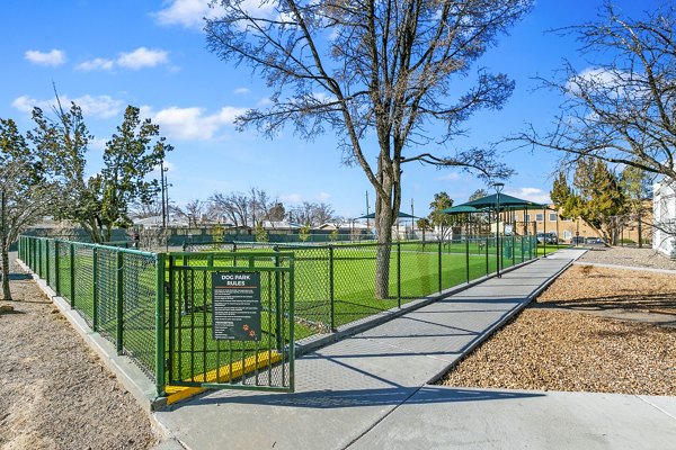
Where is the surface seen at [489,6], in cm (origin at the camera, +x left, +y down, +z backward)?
(-309, -447, -916)

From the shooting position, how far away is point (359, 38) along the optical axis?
32.8ft

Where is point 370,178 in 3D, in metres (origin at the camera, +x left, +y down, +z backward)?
(-0.69, -1.00, -9.60)

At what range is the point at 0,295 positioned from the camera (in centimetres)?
1058

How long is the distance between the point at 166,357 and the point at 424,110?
6.86m

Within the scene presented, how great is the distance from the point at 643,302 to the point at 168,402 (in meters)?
10.2

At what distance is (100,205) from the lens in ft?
50.6

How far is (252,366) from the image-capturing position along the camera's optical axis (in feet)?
16.2

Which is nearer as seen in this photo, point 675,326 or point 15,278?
point 675,326

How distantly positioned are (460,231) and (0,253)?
40.5 metres

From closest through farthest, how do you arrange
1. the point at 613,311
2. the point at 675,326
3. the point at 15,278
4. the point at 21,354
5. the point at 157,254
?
the point at 157,254 → the point at 21,354 → the point at 675,326 → the point at 613,311 → the point at 15,278

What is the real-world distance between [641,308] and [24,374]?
10.6 meters

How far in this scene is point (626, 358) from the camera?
5.70m

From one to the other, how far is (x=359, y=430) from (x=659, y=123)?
4.44 metres

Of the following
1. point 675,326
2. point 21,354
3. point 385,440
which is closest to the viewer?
point 385,440

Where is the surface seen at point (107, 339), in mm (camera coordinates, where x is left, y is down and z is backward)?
(3245, 1611, -6332)

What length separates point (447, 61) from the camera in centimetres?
864

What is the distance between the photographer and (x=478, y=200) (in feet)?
80.7

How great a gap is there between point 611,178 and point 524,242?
1927cm

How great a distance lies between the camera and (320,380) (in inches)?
187

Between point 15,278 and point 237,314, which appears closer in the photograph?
point 237,314

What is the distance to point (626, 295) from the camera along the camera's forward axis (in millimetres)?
10922

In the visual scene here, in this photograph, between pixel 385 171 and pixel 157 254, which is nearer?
pixel 157 254
